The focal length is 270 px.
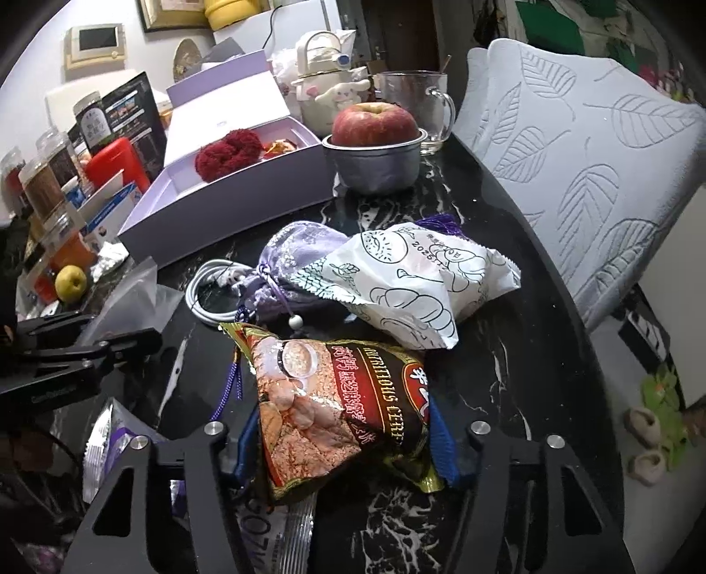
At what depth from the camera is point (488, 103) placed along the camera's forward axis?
35.1cm

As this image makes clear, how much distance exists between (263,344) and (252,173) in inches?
6.82

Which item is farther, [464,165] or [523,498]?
[464,165]

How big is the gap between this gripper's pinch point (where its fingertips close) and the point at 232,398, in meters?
0.067

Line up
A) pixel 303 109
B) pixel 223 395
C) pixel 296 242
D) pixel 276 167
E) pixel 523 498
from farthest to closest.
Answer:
pixel 303 109, pixel 276 167, pixel 296 242, pixel 223 395, pixel 523 498

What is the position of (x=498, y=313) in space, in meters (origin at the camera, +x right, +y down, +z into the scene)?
(0.090, 0.007, 0.143)

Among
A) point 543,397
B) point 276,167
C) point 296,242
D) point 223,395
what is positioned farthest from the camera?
point 276,167

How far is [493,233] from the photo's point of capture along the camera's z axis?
18.7 centimetres

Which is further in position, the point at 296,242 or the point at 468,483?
the point at 296,242

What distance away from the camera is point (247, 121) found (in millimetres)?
346

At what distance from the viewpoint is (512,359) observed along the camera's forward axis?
0.124 meters

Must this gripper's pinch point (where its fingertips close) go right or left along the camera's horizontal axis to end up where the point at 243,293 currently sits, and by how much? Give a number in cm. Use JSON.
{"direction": "left", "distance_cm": 5.9}

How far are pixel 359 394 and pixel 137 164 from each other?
20.57 inches

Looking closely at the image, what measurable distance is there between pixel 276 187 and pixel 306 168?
32mm

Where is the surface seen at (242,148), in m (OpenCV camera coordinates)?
(-0.147, -0.217, 0.320)

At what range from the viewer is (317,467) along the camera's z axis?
79 millimetres

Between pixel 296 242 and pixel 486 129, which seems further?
pixel 486 129

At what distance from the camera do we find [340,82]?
316 millimetres

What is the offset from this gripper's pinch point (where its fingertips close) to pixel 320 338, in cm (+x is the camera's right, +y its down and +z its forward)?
(-1.6, -1.6, 2.3)

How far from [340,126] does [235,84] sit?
417 mm

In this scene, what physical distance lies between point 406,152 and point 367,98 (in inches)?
10.61

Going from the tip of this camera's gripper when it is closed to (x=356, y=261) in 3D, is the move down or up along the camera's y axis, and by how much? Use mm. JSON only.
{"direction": "up", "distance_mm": 54}

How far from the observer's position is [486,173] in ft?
0.835

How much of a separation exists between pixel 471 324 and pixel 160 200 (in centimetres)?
39.8

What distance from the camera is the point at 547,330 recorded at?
0.129 metres

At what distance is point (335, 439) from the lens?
0.273ft

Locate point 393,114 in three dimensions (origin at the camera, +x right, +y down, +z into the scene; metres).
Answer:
(0.039, -0.155, 0.184)
